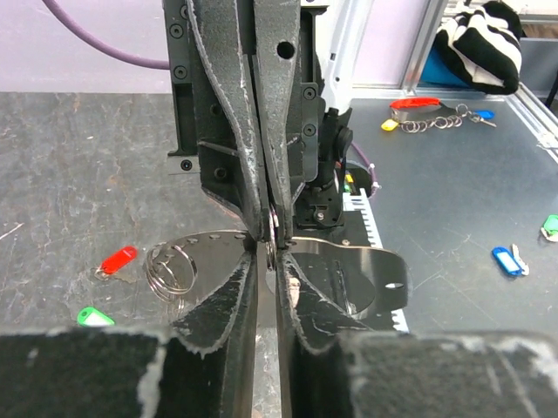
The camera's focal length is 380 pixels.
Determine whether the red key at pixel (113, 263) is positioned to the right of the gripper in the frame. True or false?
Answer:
False.
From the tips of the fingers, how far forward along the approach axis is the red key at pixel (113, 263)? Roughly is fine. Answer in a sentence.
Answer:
The fingertips would draw level with the red key at pixel (113, 263) after a forward move of 17 cm.
